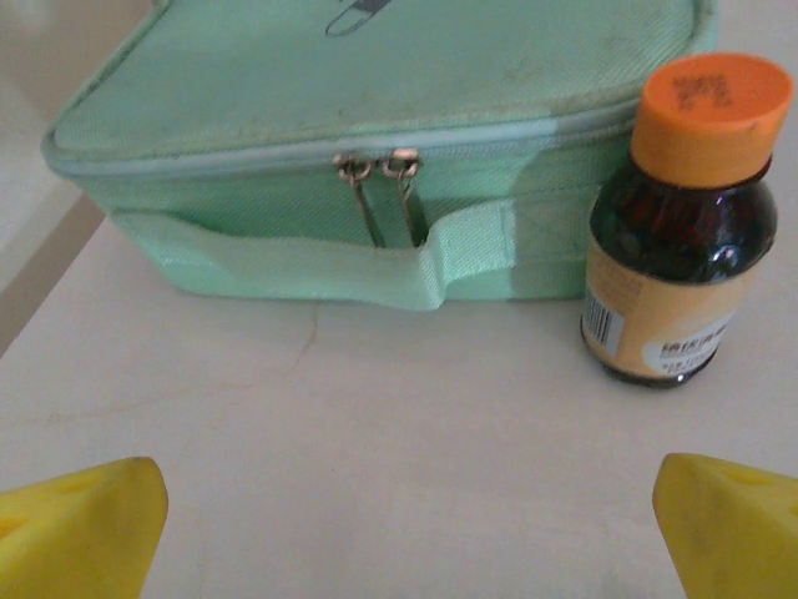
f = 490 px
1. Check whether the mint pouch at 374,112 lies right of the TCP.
no
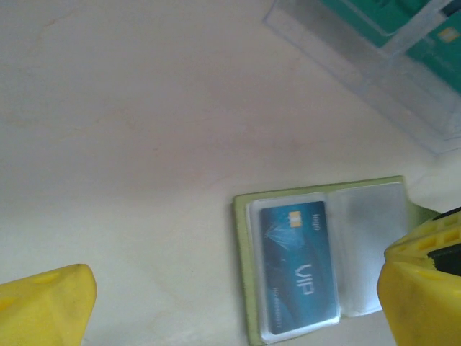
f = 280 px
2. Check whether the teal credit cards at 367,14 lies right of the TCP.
yes
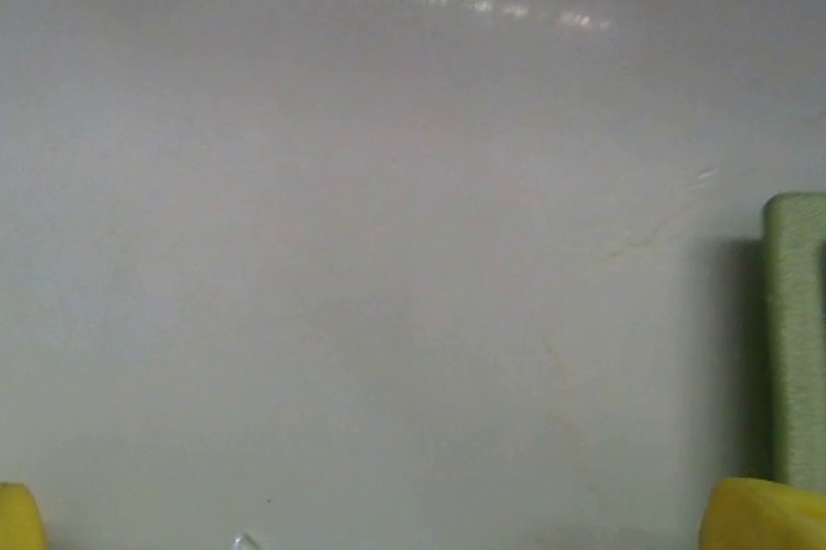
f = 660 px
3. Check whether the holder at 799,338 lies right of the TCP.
yes
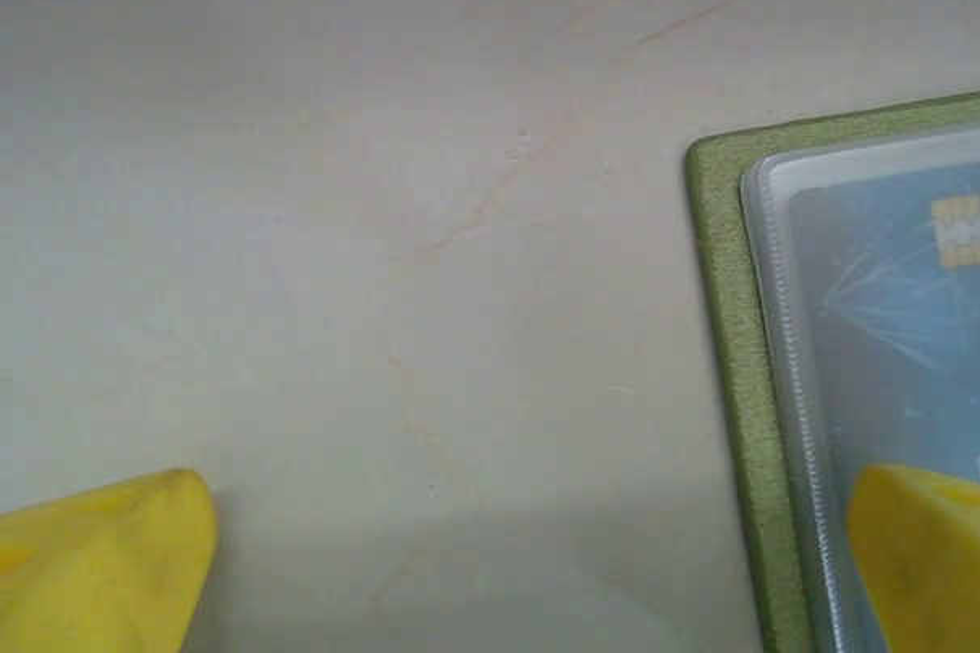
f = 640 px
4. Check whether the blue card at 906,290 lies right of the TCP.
yes
